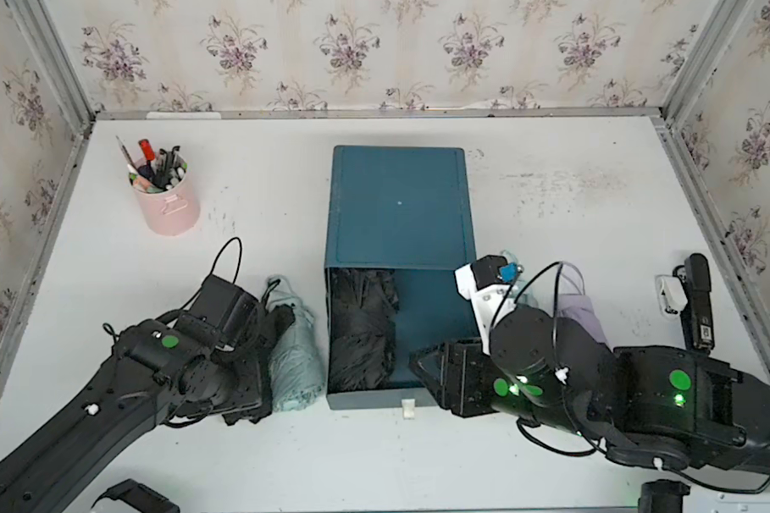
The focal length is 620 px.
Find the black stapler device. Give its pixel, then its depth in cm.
(686, 294), 93.9 cm
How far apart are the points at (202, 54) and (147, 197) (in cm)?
32.2
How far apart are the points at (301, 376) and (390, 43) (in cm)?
62.1
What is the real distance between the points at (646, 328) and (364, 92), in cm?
65.5
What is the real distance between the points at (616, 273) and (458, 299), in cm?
49.1
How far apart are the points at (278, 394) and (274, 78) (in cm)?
61.3
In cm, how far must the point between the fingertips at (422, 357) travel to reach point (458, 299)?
9.1
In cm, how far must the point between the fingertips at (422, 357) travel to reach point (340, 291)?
13.8
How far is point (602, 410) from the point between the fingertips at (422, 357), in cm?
22.6
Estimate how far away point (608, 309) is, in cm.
94.9
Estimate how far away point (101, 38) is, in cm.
113.5
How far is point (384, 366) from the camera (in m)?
0.705
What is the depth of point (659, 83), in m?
1.242
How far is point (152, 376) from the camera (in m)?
0.549
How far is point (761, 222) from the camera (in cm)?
104.4
